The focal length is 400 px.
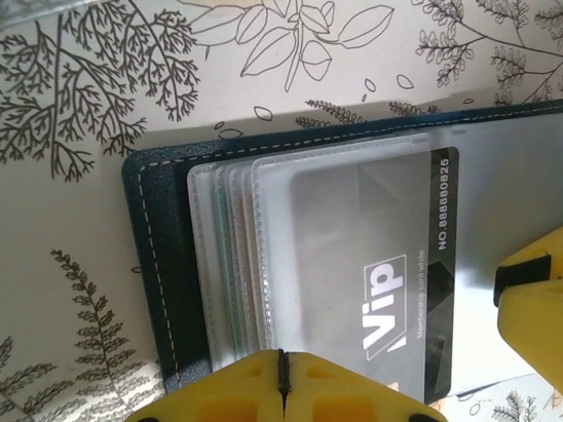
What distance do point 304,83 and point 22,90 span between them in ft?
0.21

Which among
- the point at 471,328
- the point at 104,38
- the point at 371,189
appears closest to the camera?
the point at 104,38

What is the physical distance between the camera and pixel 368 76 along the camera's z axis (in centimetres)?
11.5

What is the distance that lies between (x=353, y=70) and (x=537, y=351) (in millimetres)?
90

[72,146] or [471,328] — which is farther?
[471,328]

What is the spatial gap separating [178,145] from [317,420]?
65 millimetres

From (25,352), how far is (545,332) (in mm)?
125

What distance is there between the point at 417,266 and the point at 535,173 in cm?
5.8

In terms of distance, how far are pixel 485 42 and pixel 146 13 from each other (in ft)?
0.35

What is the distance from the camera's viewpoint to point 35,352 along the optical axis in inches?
3.41

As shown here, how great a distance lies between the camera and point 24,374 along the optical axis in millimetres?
86

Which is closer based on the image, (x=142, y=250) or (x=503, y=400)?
(x=142, y=250)

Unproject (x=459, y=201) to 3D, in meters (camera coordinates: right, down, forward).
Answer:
(0.053, -0.003, 0.120)

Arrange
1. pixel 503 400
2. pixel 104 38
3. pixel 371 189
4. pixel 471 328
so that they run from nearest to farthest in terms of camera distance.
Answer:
1. pixel 104 38
2. pixel 371 189
3. pixel 471 328
4. pixel 503 400

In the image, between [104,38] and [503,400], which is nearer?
[104,38]

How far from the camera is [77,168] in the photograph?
0.08 meters

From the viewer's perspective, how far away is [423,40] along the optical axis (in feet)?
0.40

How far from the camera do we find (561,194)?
14.4 cm

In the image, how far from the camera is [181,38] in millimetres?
90

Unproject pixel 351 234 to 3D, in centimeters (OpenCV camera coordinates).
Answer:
(1.8, 0.6, 10.3)

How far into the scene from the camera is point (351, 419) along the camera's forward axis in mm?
71

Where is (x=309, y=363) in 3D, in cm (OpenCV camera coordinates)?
(0.6, 3.2, 8.1)

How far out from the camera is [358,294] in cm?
10.8
